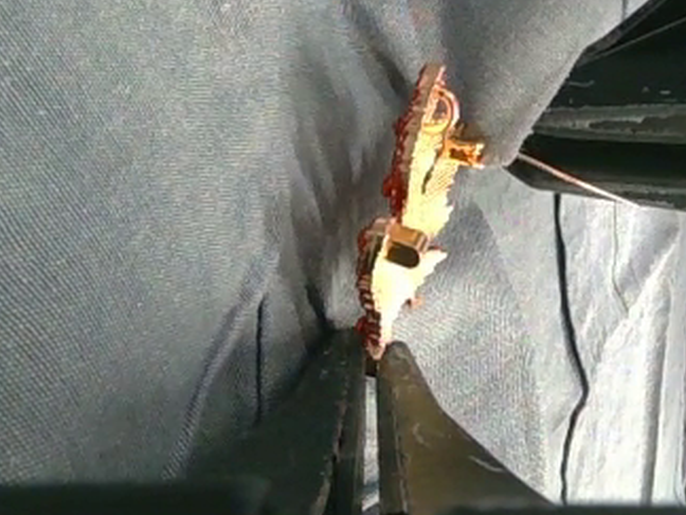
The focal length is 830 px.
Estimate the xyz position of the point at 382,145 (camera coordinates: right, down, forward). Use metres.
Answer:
(0.007, -0.020, 0.148)

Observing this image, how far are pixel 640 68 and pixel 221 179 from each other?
0.105 meters

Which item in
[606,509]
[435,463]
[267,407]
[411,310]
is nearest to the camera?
[606,509]

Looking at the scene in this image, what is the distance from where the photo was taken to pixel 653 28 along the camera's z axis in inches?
7.22

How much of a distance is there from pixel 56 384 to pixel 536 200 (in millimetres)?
163

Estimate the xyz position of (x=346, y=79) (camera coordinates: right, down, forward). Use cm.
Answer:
(0.1, -2.9, 13.5)

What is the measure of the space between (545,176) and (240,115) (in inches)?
3.52

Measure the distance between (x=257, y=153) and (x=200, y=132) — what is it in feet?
0.040

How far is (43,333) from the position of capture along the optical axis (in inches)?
3.61

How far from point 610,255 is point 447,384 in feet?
0.510

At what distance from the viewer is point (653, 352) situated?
39.2 cm

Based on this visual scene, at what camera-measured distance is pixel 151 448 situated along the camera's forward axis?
110 mm

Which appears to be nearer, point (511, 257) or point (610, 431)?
point (511, 257)

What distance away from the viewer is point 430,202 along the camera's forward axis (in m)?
0.140

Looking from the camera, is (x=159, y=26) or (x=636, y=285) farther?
(x=636, y=285)

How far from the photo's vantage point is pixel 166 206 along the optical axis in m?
0.105

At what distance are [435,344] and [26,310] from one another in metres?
0.093

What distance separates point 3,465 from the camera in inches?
3.57

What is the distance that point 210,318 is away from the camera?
11.5cm

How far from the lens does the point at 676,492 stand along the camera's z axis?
1.731ft

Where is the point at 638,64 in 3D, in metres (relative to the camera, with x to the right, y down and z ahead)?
(0.064, -0.042, 0.175)

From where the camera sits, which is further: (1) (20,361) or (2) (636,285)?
(2) (636,285)

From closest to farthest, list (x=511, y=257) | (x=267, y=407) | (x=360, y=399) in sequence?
(x=360, y=399) → (x=267, y=407) → (x=511, y=257)
